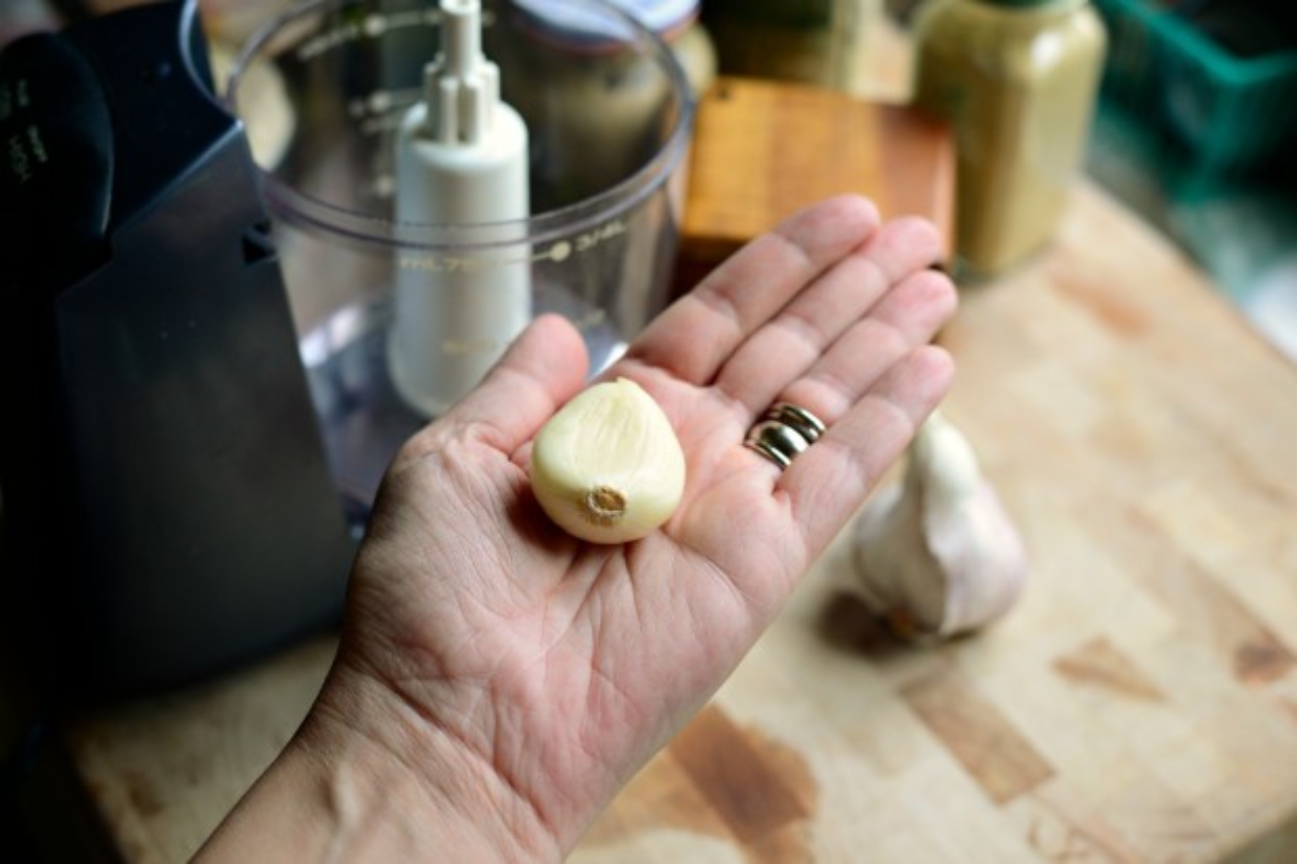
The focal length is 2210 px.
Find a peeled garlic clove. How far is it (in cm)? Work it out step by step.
Location: (609, 465)
Edges: (597, 542), (622, 379)
Span in the image = sqrt((622 - 597)**2 + (542 - 379)**2) = 165 px
Real span ~ 3.6 cm
Depth = focal length * real span / span in the image = 2210 * 3.6 / 165 = 48.2 cm
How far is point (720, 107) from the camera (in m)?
0.63
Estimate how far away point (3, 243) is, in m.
0.46
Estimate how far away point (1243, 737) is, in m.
0.54
